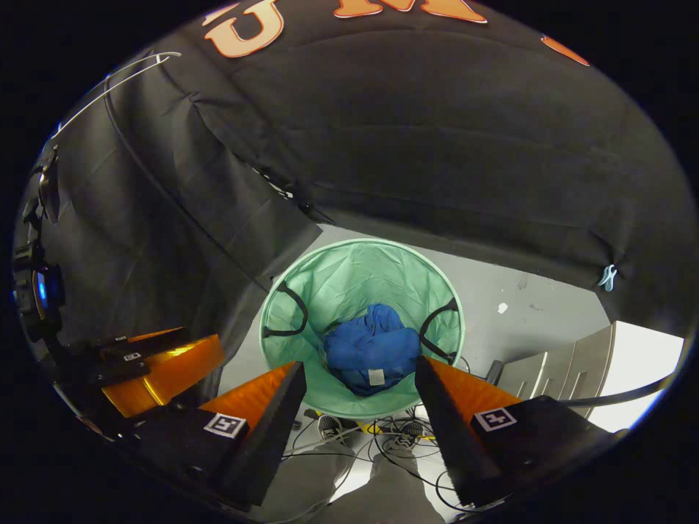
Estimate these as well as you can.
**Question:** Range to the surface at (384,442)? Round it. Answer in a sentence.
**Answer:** Seen from the camera, the surface at (384,442) lies at a depth of 40 centimetres.

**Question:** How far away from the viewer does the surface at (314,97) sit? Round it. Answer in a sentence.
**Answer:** The surface at (314,97) sits 45 centimetres from the camera.

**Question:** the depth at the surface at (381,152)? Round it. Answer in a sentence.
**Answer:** The camera is separated from the surface at (381,152) by 56 centimetres.

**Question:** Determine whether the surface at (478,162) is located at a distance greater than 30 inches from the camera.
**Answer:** no

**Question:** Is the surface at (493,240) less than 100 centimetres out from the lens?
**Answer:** yes

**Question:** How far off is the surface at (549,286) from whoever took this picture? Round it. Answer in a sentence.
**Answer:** In this image, the depth of the surface at (549,286) is roughly 59 centimetres.

